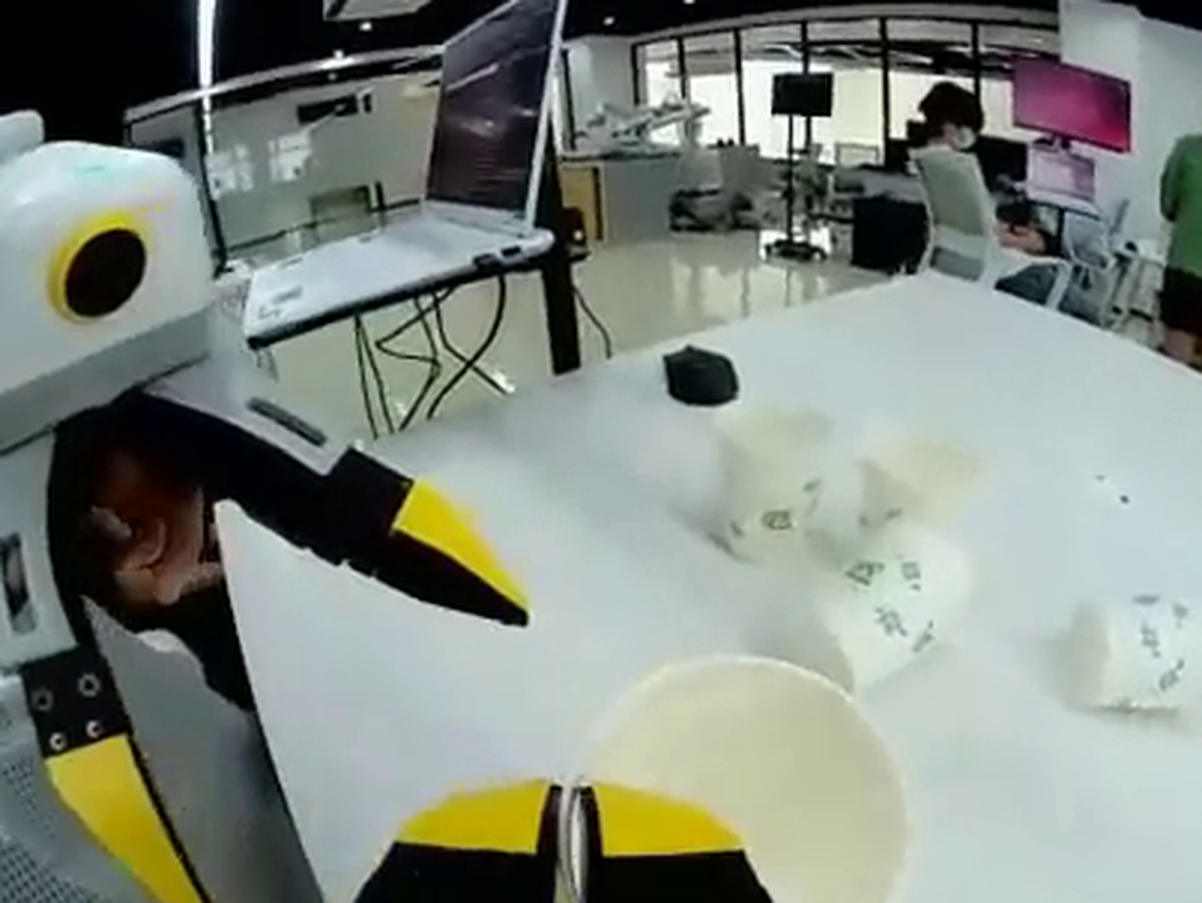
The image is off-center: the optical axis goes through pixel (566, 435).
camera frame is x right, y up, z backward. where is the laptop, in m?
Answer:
(-0.053, 0.290, -0.512)
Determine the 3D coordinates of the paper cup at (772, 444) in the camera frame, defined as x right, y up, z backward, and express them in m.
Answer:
(0.113, 0.021, -0.332)
